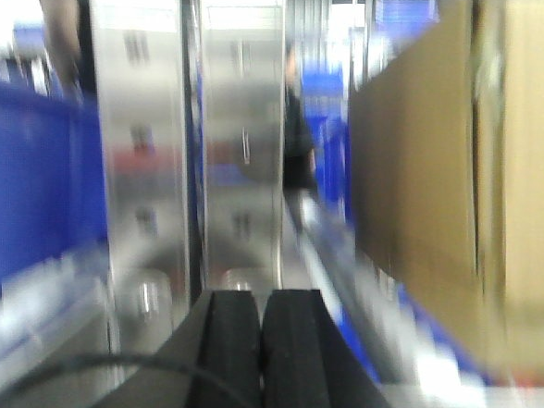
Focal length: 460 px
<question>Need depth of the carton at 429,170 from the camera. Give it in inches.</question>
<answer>The depth is 12.2 inches.</answer>
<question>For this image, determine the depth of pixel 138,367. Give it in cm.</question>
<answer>Depth: 7.9 centimeters.</answer>
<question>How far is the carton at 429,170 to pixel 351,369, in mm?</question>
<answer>Best guess: 249 millimeters.</answer>
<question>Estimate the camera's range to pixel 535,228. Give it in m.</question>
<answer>About 0.244 meters.</answer>
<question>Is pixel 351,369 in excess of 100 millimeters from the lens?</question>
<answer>no</answer>
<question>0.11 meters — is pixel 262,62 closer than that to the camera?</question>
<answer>no</answer>
